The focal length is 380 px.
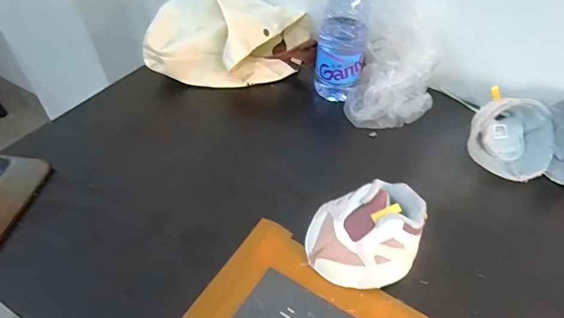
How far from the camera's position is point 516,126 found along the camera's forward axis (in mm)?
543

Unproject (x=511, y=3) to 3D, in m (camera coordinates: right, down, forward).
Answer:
(0.666, -0.446, 1.087)

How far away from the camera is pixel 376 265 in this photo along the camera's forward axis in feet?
1.270

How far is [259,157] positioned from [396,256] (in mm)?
356

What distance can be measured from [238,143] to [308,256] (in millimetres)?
302

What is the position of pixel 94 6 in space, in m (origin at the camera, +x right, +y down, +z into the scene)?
(-0.427, -0.347, 0.940)

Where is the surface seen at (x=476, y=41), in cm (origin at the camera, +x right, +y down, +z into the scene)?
(56.9, -34.2, 109.9)

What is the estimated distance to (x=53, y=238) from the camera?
0.481 metres

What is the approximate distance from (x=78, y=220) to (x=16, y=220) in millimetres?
67

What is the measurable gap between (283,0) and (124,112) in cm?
73.6

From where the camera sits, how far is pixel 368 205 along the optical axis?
408 millimetres

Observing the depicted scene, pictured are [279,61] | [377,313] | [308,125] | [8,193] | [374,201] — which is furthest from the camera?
[308,125]

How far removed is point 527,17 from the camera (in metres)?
1.038

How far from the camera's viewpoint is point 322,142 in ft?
2.359

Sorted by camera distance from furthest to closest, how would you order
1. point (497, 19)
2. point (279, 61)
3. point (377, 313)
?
point (497, 19)
point (279, 61)
point (377, 313)

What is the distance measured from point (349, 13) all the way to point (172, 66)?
0.273m

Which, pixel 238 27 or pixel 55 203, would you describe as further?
pixel 238 27

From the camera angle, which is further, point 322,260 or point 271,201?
point 271,201

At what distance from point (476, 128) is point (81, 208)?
53.5 centimetres

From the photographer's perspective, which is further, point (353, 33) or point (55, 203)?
point (353, 33)

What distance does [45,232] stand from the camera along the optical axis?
0.470m

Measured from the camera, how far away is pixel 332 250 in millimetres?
398

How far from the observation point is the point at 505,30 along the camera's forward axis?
41.38 inches
